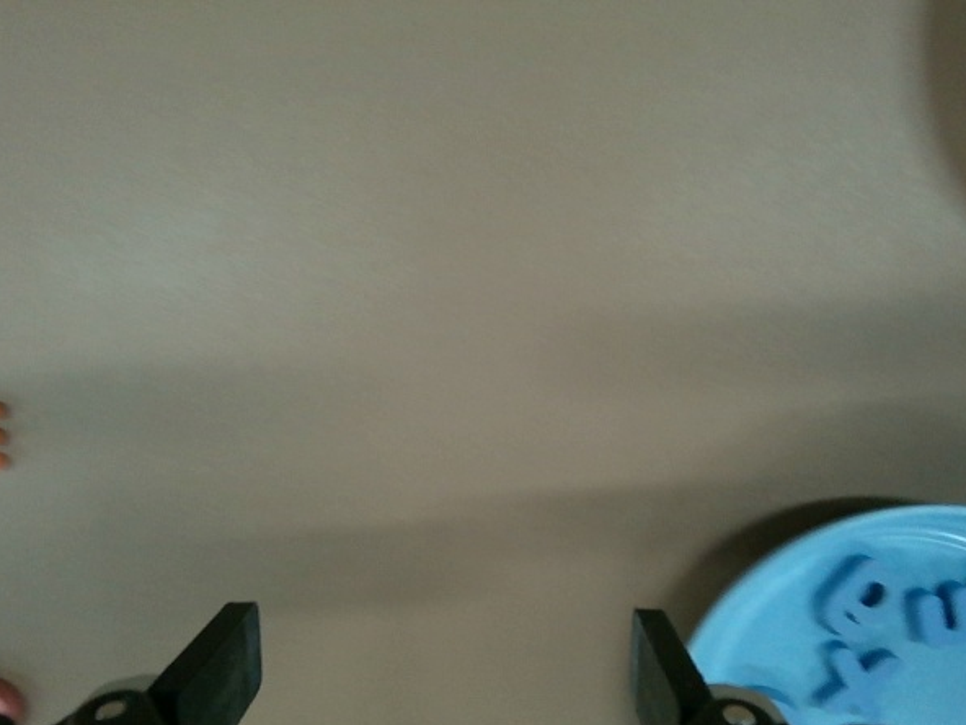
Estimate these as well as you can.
Operator: How far must the jaws travel forward to reach the level of the blue plate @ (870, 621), in cm?
Robot: 9.2
Operator: Side of the blue plate with respect to the end effector: left or right?
Robot: right
